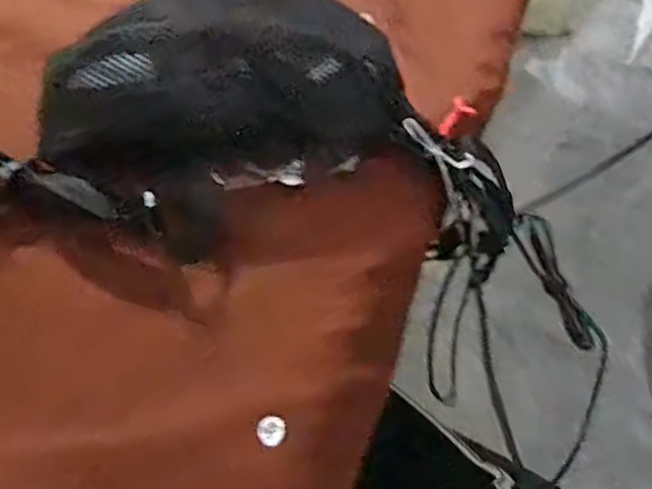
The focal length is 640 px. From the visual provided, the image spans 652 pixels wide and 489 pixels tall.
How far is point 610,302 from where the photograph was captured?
1279 millimetres

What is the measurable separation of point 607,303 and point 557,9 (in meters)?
0.757

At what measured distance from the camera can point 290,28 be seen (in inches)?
18.27

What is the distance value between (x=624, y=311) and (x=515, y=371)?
10.92 inches

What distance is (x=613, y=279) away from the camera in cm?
129.5

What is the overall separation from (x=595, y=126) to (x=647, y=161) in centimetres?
18.1

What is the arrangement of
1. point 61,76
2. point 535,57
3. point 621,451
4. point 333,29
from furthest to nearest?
point 535,57 → point 621,451 → point 333,29 → point 61,76

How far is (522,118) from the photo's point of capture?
161.7 cm

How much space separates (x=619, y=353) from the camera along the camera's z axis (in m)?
1.241

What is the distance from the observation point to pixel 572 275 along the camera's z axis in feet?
4.272

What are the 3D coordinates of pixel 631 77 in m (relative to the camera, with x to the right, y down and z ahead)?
(0.771, -0.422, 1.622)

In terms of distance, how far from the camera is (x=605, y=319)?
127.0 centimetres

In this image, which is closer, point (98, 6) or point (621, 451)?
point (98, 6)

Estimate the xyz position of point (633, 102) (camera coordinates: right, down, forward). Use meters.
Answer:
(0.775, -0.359, 1.619)

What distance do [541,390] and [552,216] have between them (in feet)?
1.185

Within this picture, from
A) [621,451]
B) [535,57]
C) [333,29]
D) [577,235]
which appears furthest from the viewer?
[535,57]

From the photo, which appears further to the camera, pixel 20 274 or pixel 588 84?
pixel 588 84

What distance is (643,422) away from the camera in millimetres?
1173

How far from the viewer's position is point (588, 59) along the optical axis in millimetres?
1611

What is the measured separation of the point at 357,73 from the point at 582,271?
0.982 meters

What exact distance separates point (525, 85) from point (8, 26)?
1.333 meters

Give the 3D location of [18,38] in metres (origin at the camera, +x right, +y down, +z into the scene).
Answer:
(-0.257, -0.172, 0.527)

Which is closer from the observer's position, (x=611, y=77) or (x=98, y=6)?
(x=98, y=6)
